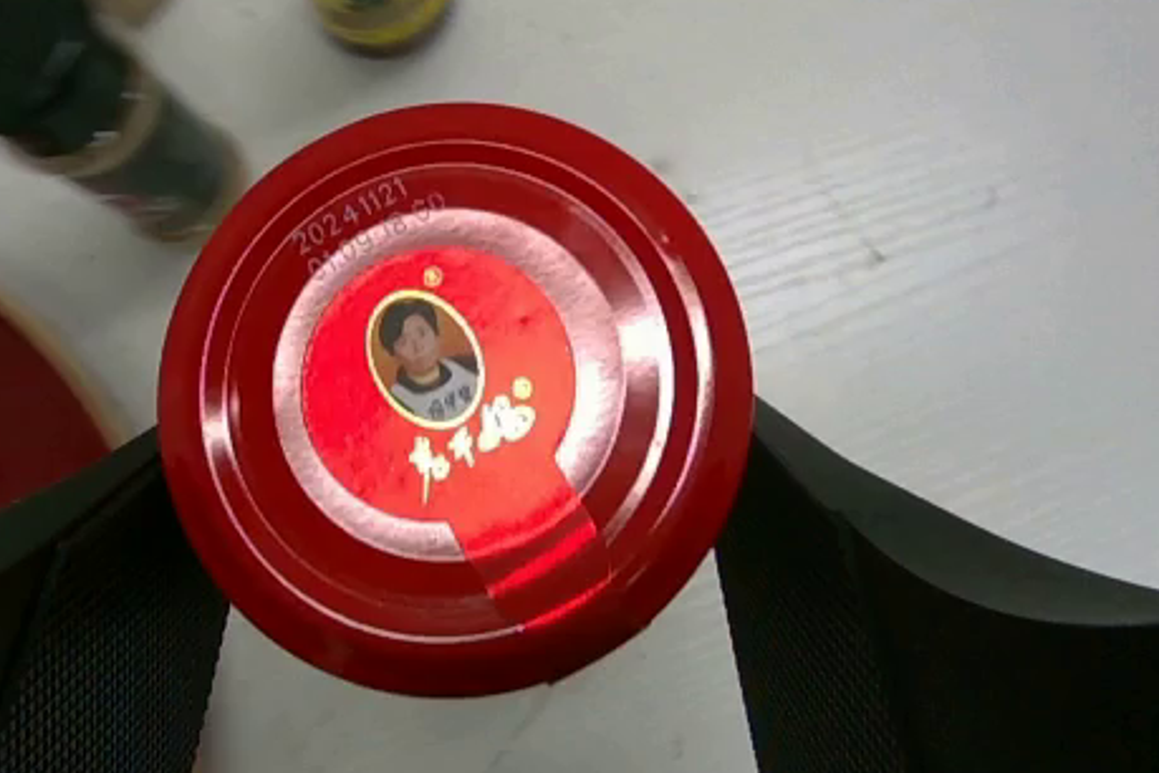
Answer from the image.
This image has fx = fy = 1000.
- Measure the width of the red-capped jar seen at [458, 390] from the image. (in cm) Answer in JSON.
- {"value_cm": 6.0}
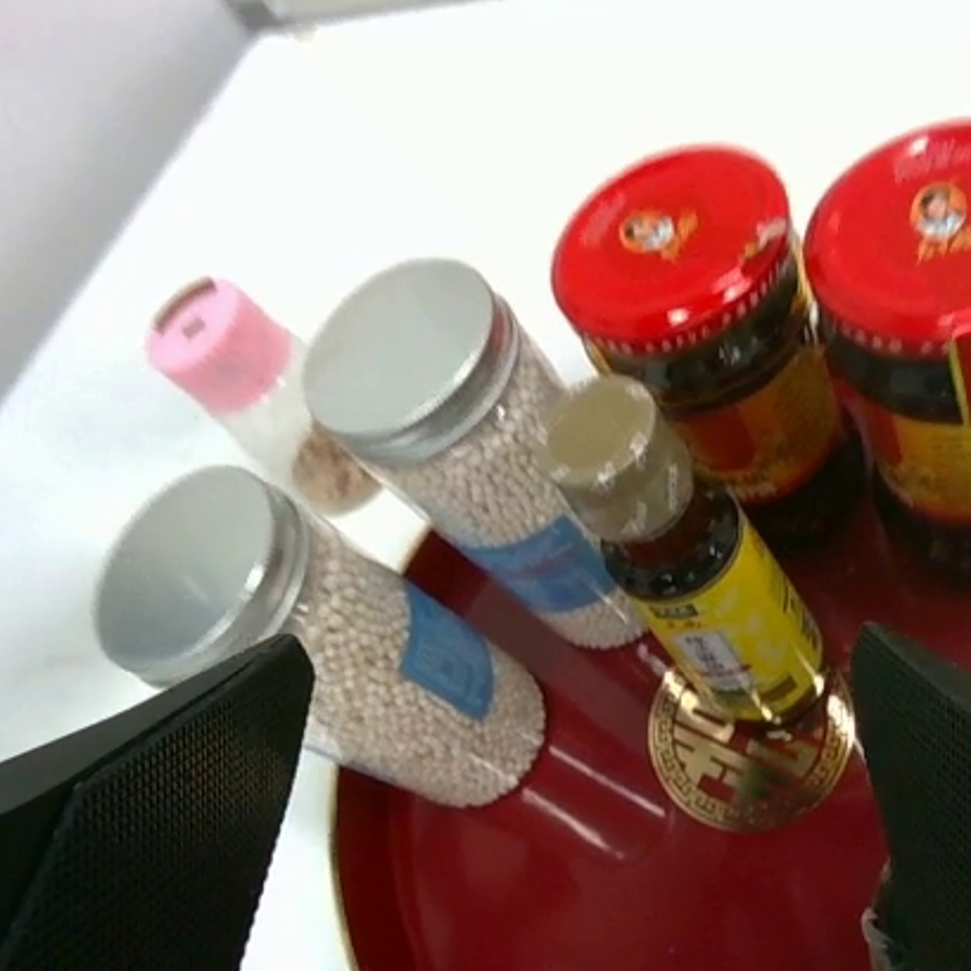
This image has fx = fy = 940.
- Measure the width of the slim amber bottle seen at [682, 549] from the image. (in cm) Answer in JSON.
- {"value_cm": 3.5}
